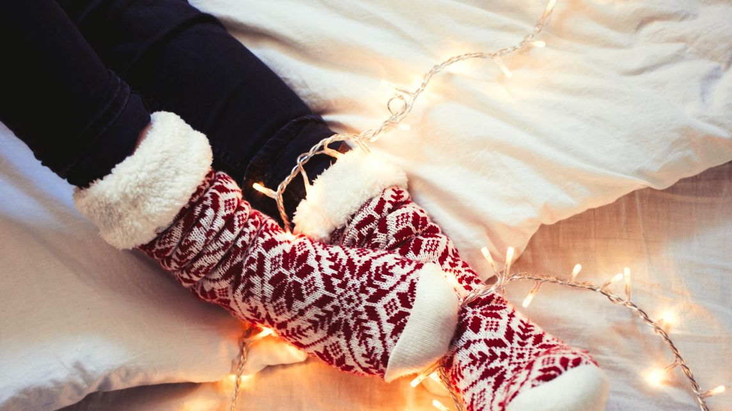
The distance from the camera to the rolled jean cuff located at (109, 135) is 601 mm.
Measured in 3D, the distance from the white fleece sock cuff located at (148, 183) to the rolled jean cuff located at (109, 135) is 51 mm.
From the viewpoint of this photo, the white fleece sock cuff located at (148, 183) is 602 mm away.
